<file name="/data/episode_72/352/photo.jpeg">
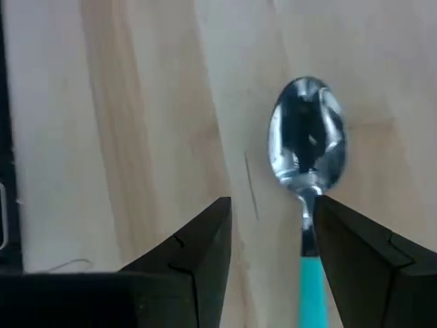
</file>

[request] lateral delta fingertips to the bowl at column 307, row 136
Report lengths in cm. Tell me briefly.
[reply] Something like 1.6 centimeters to the right.
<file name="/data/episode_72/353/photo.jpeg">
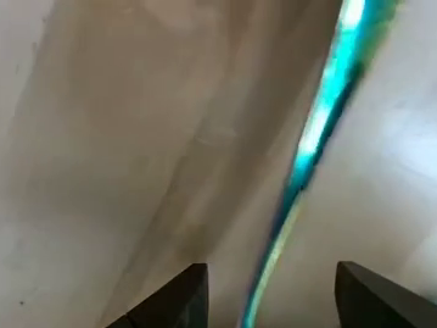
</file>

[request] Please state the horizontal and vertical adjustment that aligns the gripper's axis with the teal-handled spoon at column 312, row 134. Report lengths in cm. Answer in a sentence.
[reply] Move 0.9 centimeters to the right and 3.9 centimeters up.
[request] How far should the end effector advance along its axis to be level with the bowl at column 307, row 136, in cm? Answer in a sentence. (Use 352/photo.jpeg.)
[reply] I'd say 3.8 centimeters.
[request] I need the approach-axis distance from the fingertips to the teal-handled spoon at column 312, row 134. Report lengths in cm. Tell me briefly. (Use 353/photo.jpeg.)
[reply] Approx. 1.5 centimeters.
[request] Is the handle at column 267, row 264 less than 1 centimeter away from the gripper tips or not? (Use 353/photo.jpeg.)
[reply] no
